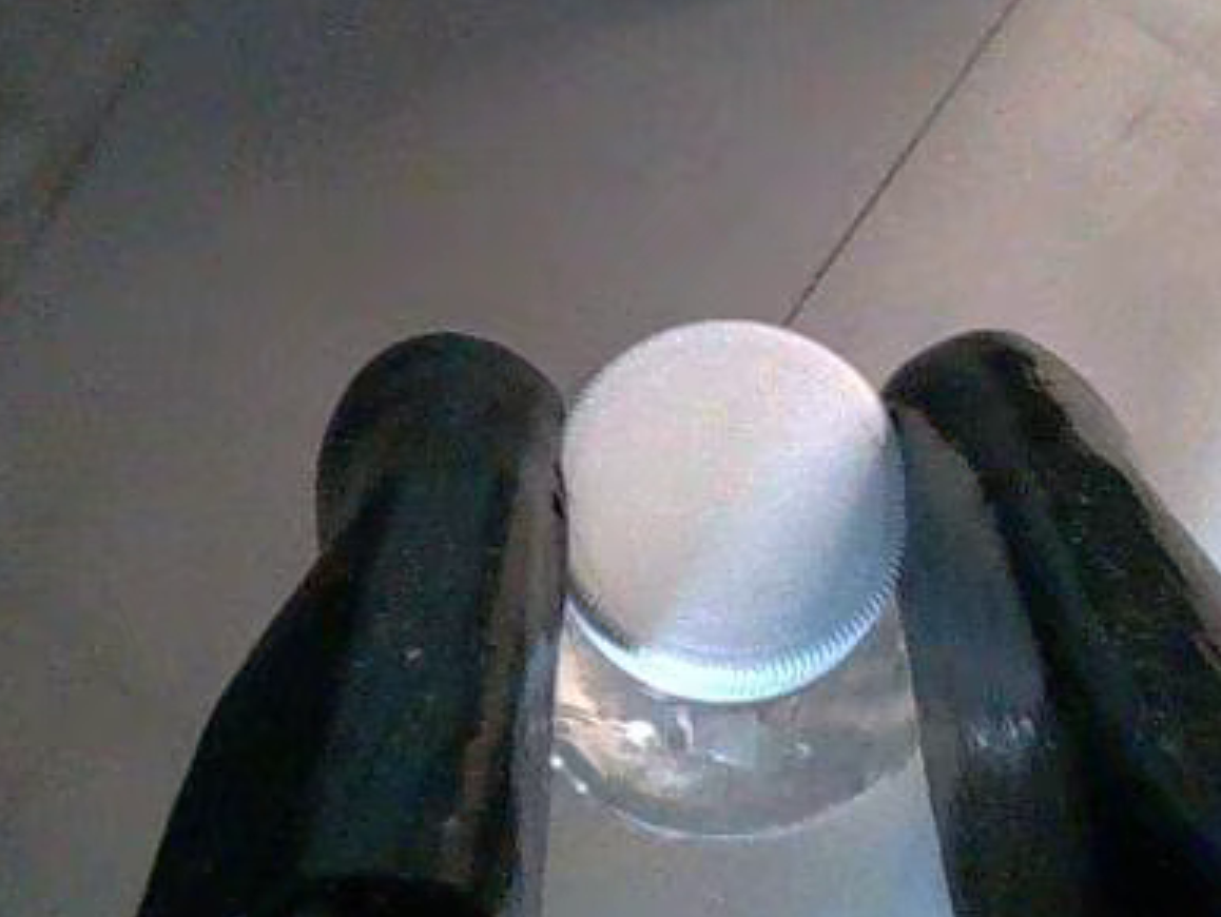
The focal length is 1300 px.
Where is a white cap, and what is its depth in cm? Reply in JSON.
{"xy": [729, 450], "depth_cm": 9.8}
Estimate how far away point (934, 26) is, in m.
0.645
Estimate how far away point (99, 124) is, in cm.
70.9
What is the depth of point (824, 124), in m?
0.652
